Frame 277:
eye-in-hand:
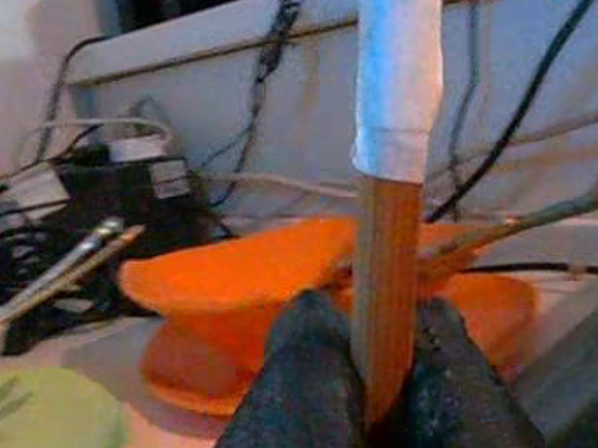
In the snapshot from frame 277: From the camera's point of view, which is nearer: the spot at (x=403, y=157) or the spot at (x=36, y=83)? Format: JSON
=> {"result": "spot at (x=403, y=157)"}
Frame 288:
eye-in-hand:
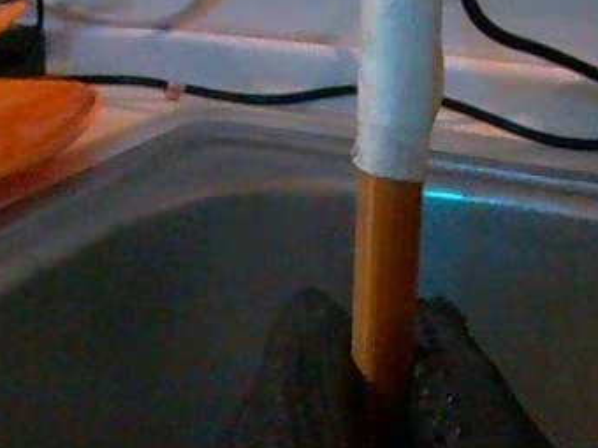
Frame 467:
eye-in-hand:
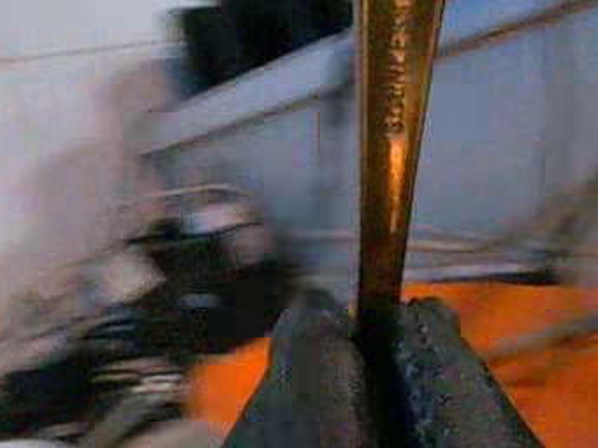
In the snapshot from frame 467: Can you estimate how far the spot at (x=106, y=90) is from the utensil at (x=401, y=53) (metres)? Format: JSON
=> {"result_m": 0.77}
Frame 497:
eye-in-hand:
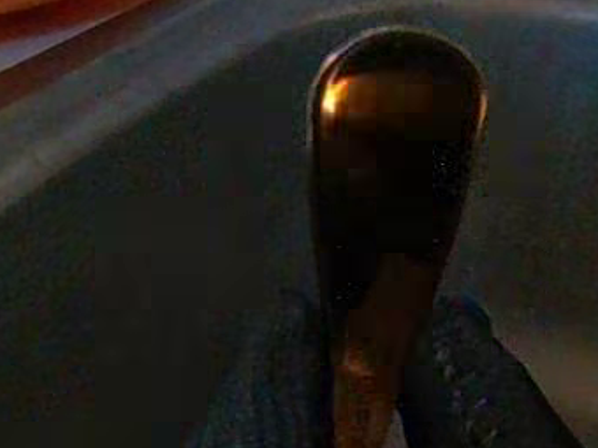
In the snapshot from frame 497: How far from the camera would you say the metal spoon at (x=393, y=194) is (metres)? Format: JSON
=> {"result_m": 0.08}
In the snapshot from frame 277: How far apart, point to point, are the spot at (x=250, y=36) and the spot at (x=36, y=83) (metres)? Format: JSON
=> {"result_m": 0.32}
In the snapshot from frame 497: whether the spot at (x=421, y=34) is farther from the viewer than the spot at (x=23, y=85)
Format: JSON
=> {"result": false}
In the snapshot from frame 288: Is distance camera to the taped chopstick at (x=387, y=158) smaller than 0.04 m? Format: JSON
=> {"result": false}
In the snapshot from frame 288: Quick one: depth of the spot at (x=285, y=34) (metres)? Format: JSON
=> {"result_m": 0.41}
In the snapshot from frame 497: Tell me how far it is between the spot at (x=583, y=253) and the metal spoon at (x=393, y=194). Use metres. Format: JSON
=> {"result_m": 0.22}
